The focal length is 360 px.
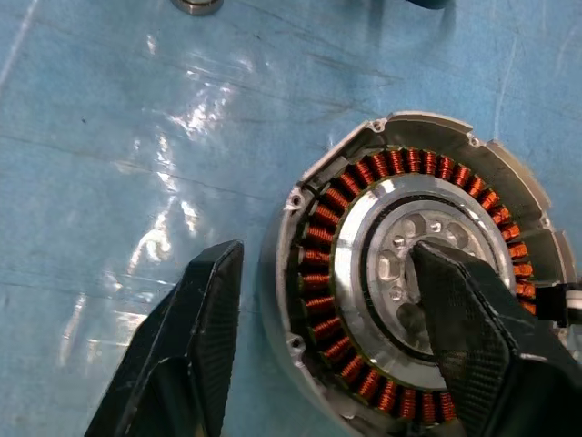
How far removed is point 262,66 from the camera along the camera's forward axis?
0.132m

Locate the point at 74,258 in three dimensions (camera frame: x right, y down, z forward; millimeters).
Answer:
(-61, 11, 101)

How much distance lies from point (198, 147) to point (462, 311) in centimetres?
9.1

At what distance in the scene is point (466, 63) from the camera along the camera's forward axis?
16.5 cm

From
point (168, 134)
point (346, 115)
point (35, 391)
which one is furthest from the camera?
point (346, 115)

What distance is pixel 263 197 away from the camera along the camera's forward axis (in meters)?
0.122

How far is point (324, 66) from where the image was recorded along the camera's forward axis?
5.54 inches

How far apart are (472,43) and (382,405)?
16.7 centimetres

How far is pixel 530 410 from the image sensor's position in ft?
0.198

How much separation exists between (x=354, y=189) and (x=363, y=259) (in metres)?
0.020

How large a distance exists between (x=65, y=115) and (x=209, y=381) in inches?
3.59

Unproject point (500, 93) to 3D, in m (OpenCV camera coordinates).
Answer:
(0.102, -0.059, 0.169)

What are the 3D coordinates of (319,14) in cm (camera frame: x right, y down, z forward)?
(1.4, -8.3, 14.5)

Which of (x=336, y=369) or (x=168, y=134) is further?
(x=168, y=134)

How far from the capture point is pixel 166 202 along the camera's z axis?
11.3 centimetres

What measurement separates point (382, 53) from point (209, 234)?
10.6 centimetres

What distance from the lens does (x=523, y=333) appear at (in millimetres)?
63

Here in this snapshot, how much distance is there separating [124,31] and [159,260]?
0.256 ft

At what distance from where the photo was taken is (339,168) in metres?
0.106

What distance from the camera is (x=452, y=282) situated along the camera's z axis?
0.282 ft

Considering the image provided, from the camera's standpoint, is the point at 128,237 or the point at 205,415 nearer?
the point at 205,415

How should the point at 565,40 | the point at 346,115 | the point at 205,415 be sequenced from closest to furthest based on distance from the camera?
the point at 205,415
the point at 346,115
the point at 565,40

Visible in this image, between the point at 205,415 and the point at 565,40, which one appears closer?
the point at 205,415
